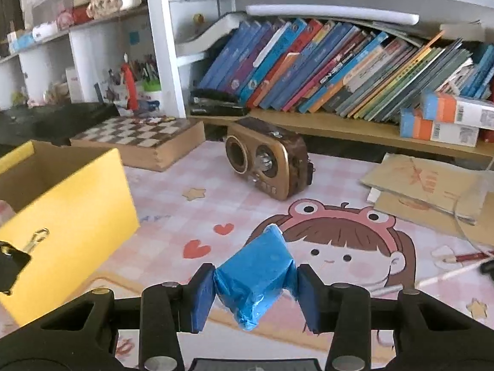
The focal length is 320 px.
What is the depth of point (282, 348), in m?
0.25
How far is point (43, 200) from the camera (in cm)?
26.8
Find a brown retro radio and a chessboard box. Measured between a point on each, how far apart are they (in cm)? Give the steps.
Brown retro radio: at (266, 164), depth ~ 41.5 cm
Chessboard box: at (138, 138), depth ~ 57.1 cm
Gap across the image ~ 24.4 cm
Depth gap = 57.1 - 41.5 = 15.6 cm
Distance = sqrt(gap across the image**2 + depth gap**2) = sqrt(24.4**2 + 15.6**2) = 29.0 cm
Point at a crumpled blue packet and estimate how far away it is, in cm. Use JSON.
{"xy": [255, 275], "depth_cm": 12.7}
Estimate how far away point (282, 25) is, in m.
0.55
